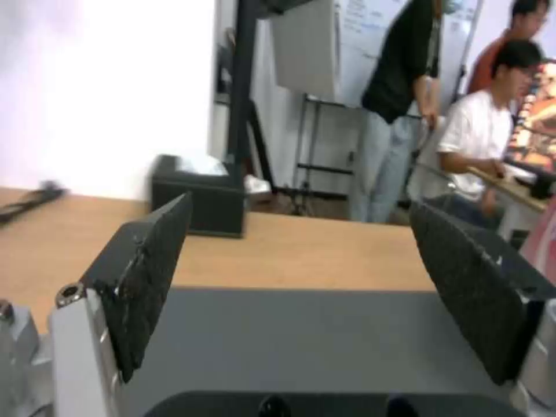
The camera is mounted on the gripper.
- Tell me the distance between the camera and the point at [240, 97].
- I'd say 30.8 in.
- Which would the camera see as farther away: the point at [311, 59] or the point at [302, 315]?
- The point at [311, 59] lies farther out.
- Report the point-to-point distance between the point at [311, 59] and the point at [240, 97].
- Just about 40.1 in.
